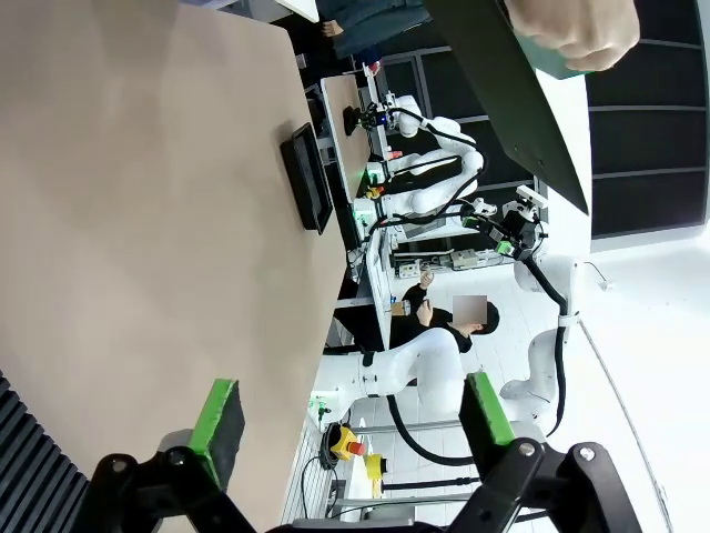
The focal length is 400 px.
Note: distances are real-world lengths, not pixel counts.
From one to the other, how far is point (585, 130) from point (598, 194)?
0.736 m

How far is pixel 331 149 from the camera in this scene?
1893 mm

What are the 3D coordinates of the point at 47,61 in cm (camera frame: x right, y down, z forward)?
(-21.4, -14.6, 19.2)

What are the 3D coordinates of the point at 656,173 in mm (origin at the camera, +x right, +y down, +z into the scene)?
(3224, -1055, 3354)

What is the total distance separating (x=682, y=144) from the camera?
3.129m

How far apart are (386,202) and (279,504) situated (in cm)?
169.8

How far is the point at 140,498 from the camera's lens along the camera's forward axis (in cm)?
8.6

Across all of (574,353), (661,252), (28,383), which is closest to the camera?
(28,383)

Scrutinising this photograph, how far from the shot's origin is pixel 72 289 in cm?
21.9

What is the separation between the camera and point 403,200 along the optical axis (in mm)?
1978

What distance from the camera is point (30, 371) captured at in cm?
17.3

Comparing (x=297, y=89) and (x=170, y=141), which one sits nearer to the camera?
(x=170, y=141)

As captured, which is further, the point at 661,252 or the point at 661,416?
the point at 661,252

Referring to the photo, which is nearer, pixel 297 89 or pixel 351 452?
pixel 297 89

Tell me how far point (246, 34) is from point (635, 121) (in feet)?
13.585

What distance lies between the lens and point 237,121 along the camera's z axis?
499mm

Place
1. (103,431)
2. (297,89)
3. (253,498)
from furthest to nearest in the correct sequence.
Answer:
(297,89) → (253,498) → (103,431)

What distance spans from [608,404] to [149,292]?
9.622 ft

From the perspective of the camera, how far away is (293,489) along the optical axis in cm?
83.5

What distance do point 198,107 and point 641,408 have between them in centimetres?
300.4

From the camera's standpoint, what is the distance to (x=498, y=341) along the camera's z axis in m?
3.439

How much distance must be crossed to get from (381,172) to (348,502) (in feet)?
6.954

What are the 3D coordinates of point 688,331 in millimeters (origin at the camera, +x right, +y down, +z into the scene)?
(2791, 492, 2508)
